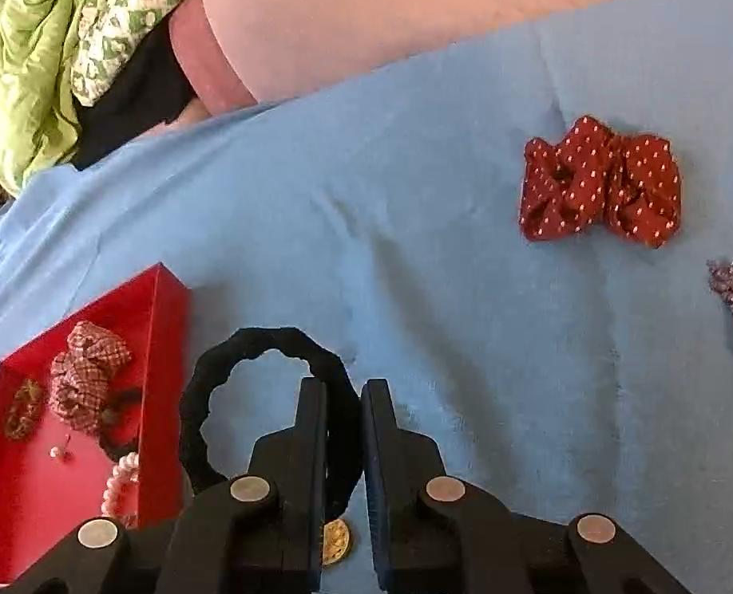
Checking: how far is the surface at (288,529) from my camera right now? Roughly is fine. 7 cm
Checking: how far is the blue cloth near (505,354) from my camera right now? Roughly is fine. 23 cm
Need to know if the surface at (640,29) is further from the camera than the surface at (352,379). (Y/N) Y
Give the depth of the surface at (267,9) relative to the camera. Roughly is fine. 47 cm
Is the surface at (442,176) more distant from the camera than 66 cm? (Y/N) N
